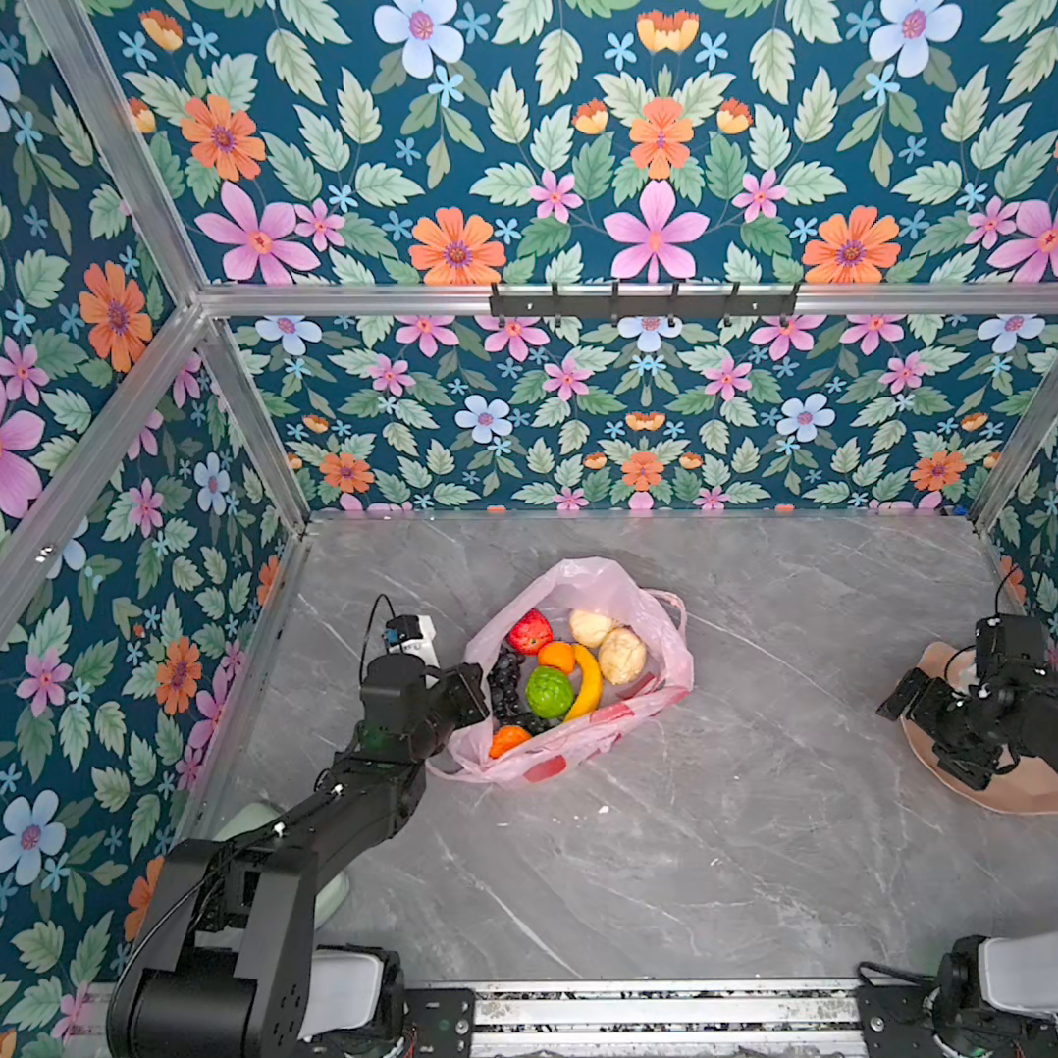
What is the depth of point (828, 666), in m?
1.053
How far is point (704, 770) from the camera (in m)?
0.947
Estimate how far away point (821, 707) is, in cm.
101.5
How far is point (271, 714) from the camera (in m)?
1.001
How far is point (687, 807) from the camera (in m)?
0.912
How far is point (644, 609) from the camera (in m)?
0.944
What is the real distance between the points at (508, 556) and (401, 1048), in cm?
68.2
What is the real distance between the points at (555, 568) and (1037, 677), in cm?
57.1
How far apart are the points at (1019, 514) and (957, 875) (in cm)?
62.3
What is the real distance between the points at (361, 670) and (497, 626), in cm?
26.1
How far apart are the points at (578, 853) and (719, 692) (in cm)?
29.6
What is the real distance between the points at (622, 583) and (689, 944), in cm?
43.9
